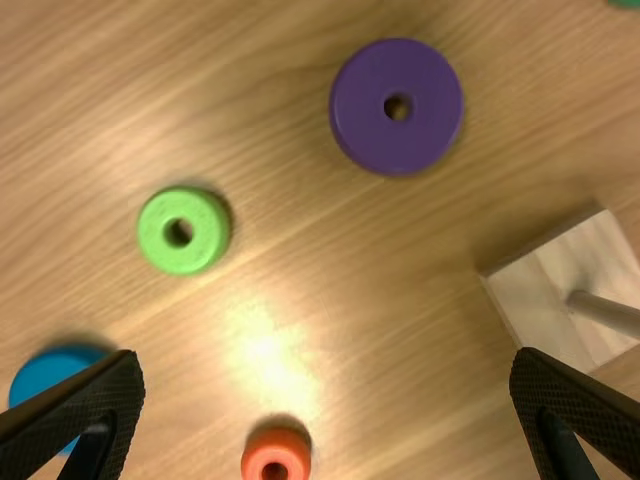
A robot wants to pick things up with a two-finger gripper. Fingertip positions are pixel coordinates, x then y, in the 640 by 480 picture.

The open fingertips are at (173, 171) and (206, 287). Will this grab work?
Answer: Yes

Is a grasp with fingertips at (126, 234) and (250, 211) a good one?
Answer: Yes

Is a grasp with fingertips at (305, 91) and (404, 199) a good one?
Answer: No

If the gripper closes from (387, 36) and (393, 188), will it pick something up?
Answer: Yes

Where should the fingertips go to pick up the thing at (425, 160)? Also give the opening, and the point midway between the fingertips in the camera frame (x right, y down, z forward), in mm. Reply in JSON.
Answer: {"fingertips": [[336, 59], [444, 165]], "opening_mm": 90, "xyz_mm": [40, -75, 233]}

